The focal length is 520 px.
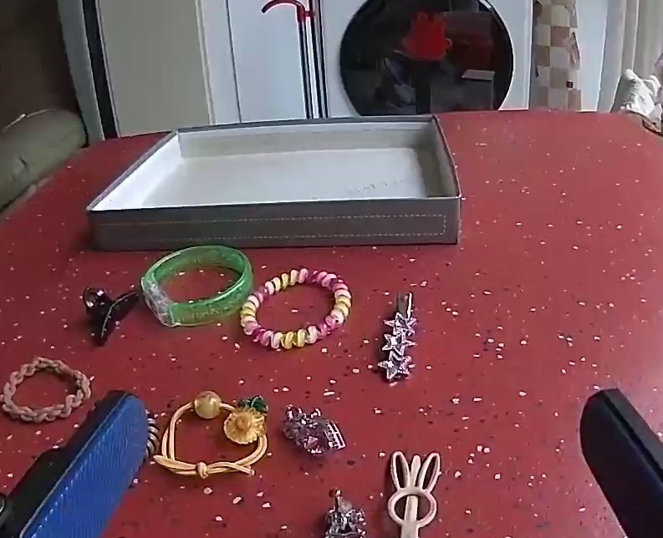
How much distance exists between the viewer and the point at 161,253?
1.244ft

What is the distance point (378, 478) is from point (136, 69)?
1.168 meters

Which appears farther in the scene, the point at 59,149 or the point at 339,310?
the point at 59,149

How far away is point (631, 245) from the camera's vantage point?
0.335 m

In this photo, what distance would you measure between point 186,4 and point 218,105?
28.3 cm

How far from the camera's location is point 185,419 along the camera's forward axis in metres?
0.238

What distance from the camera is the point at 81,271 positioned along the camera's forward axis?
1.209ft

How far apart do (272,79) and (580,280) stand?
1285mm

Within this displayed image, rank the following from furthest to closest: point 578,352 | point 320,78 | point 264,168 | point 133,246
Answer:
point 320,78
point 264,168
point 133,246
point 578,352

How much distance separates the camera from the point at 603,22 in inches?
53.44

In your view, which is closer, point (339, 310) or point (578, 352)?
point (578, 352)

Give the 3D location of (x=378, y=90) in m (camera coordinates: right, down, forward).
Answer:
(0.128, -0.501, 1.382)

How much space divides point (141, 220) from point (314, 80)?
93.7 centimetres

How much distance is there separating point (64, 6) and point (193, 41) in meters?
0.370

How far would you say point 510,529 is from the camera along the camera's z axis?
0.173m

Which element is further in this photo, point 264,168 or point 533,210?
point 264,168

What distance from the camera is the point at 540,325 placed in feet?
0.902

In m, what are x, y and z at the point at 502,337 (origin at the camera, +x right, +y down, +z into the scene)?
(0.093, 0.038, 0.269)

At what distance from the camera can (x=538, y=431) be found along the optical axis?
21.2 centimetres

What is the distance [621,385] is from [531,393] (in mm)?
50

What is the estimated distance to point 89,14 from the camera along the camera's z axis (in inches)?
40.69

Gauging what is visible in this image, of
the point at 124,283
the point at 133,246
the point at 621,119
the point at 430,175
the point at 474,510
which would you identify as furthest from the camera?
the point at 621,119

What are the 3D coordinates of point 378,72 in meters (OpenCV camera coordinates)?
(0.126, -0.547, 1.354)
